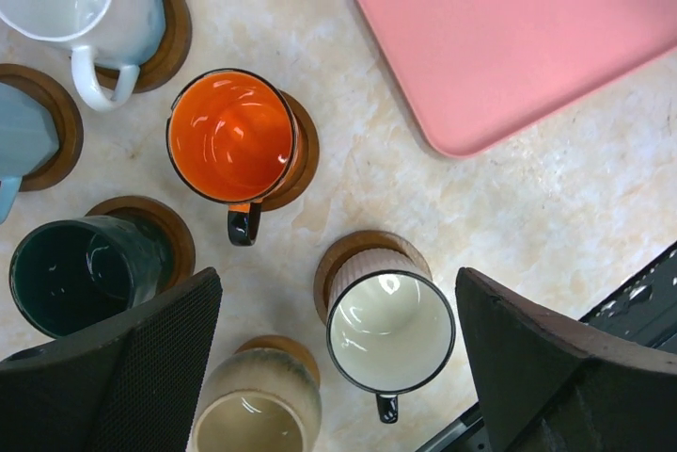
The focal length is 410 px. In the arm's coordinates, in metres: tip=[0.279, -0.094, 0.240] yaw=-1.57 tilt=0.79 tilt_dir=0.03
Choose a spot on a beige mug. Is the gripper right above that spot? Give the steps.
Beige mug: pixel (259, 409)
Spot straight below the gripper: (345, 228)
Offset right in the picture: about -0.079 m
Offset up in the picture: about -0.168 m
Picture right, in the arm's axes = (cos(yaw), sin(yaw)) = (cos(-1.57), sin(-1.57)) = (0.001, -1.000)
Picture up, in the arm's axes = (-sin(yaw), cos(yaw)) = (1.000, 0.001)
Move = offset right * picture right + offset up * picture up = -0.079 * (0.001, -1.000) + (-0.168) * (1.000, 0.001) = (-0.168, 0.079) m
Goal = tip + move = (0.279, -0.094) + (-0.168, 0.079) = (0.111, -0.015) m
Distance to move = sqrt((-0.168)^2 + 0.079^2) = 0.186 m
Lined up (within 0.02 m)? 0.186 >= 0.02, so no
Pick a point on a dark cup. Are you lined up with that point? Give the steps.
Dark cup: pixel (91, 266)
Spot straight below the gripper: (345, 228)
Offset right in the picture: about -0.225 m
Offset up in the picture: about -0.033 m
Picture right, in the arm's axes = (cos(yaw), sin(yaw)) = (cos(-1.57), sin(-1.57)) = (0.001, -1.000)
Picture up, in the arm's axes = (-sin(yaw), cos(yaw)) = (1.000, 0.001)
Move = offset right * picture right + offset up * picture up = -0.225 * (0.001, -1.000) + (-0.033) * (1.000, 0.001) = (-0.033, 0.225) m
Goal = tip + move = (0.279, -0.094) + (-0.033, 0.225) = (0.246, 0.131) m
Distance to move = sqrt((-0.033)^2 + 0.225^2) = 0.227 m
Lined up (within 0.02 m)? 0.227 >= 0.02, so no
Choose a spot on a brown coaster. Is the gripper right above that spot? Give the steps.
Brown coaster: pixel (53, 103)
Spot straight below the gripper: (345, 228)
Offset right in the picture: about -0.255 m
Offset up in the picture: about 0.109 m
Picture right, in the arm's axes = (cos(yaw), sin(yaw)) = (cos(-1.57), sin(-1.57)) = (0.001, -1.000)
Picture up, in the arm's axes = (-sin(yaw), cos(yaw)) = (1.000, 0.001)
Move = offset right * picture right + offset up * picture up = -0.255 * (0.001, -1.000) + 0.109 * (1.000, 0.001) = (0.109, 0.255) m
Goal = tip + move = (0.279, -0.094) + (0.109, 0.255) = (0.388, 0.161) m
Distance to move = sqrt(0.109^2 + 0.255^2) = 0.277 m
Lined up (within 0.02 m)? 0.277 >= 0.02, so no
